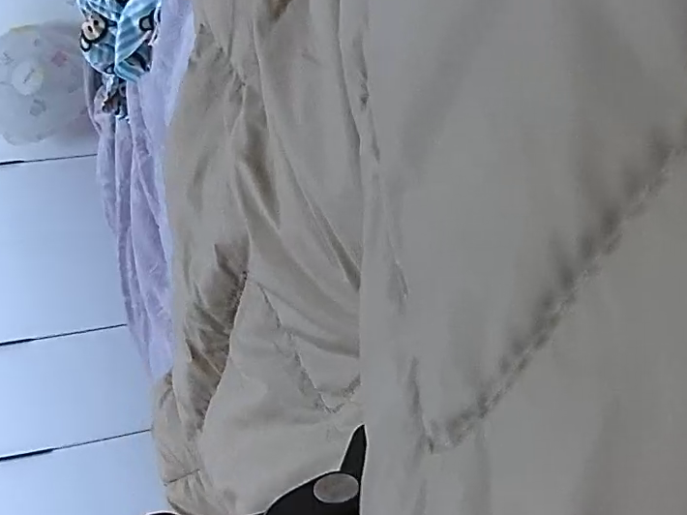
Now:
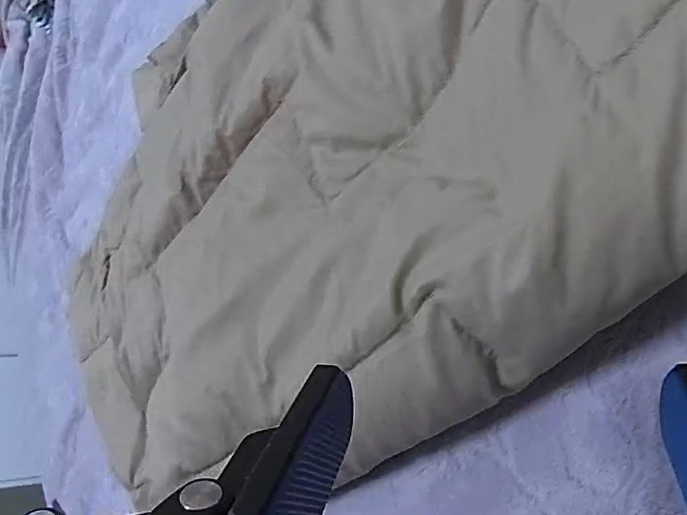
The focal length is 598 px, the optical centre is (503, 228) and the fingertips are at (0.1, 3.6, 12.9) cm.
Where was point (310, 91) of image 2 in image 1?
[265, 269]
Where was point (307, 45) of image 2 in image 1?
[248, 200]
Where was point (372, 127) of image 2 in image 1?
[340, 330]
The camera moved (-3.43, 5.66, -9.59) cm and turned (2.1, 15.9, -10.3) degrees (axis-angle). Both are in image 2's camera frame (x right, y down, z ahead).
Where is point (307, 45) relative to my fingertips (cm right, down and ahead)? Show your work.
Match in image 1: (248, 200)
Lens distortion: large, but it has little effect on this depth
With the camera's turn undone = (248, 200) rotated by (-2.1, -15.9, 10.3) degrees = (31, 149)
Parallax in x = 31 − 307 = -276 px
Pixels from centre = 31 − 503 = -472 px
Depth = (focal length × move right − pixels from centre × move ahead) / parallax = (598 × (-3.43) − (-472) × (-9.59)) / (-276) = (-2051.14 − 4526.48) / (-276) = -6577.62 / (-276) = 23.8 cm
Right of the camera ≈ -8.4 cm
Down from the camera ≈ -7.8 cm
From the fingertips = (right, down, depth) − fingertips = (-8.4, -7.8, 23.8) − (0.1, 3.6, 12.9) = (-8.5, -11.4, 10.9) cm
Would closing now pinch that exact spot? no
